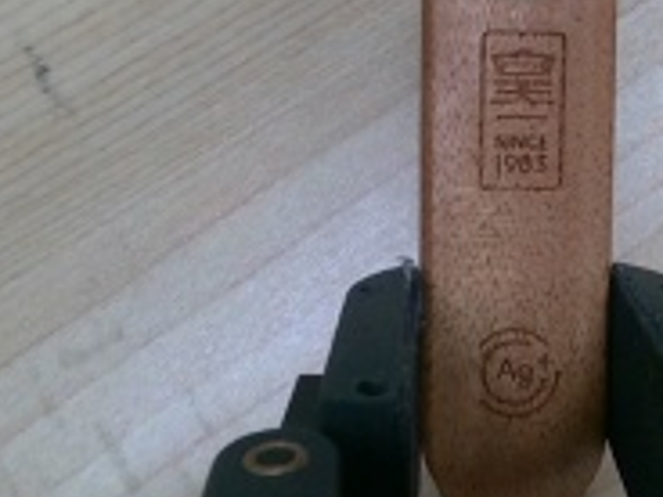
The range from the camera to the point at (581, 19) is 3.5 inches.
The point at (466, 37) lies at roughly 3.6 inches from the camera.
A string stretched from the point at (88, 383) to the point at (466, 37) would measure 3.6 inches.
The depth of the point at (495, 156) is 3.6 inches.
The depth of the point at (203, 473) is 5.4 inches.
